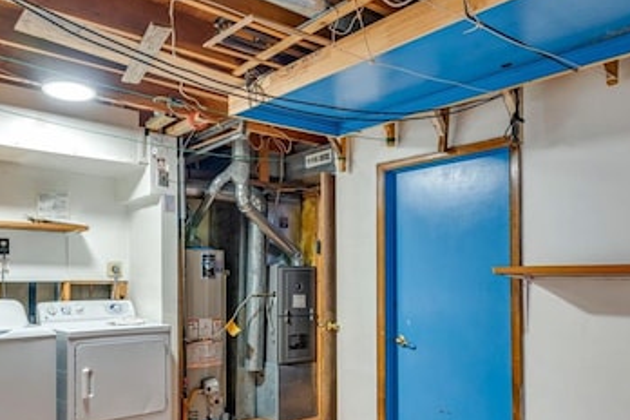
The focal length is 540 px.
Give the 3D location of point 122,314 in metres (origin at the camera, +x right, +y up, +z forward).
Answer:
(-1.50, -0.81, 3.95)

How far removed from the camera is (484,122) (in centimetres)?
331

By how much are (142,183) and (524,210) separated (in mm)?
2634

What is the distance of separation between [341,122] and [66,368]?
2.41 metres

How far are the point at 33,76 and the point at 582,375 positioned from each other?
3408mm

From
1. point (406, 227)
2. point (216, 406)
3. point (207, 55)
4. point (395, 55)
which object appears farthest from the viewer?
point (216, 406)

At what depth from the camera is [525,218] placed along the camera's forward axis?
3.04 metres

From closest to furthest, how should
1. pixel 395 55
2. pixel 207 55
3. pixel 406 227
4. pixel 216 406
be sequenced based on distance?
pixel 395 55
pixel 207 55
pixel 406 227
pixel 216 406

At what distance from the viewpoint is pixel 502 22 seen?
2264 millimetres

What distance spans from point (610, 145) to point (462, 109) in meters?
0.88

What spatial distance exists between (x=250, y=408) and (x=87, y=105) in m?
2.98

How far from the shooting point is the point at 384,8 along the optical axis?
2528mm

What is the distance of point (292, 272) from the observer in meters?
4.78

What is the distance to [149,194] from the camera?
3.93 metres

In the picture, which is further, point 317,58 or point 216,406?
point 216,406

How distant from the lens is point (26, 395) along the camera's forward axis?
2899 millimetres

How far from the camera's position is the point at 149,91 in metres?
3.68

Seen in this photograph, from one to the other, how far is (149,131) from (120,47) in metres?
1.33

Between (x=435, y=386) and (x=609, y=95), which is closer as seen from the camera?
(x=609, y=95)

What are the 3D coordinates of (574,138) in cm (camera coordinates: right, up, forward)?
(128, 34, 290)

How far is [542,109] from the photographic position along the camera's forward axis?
3037mm

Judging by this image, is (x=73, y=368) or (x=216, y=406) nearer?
(x=73, y=368)

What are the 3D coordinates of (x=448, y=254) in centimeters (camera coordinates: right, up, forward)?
(81, -29, 341)
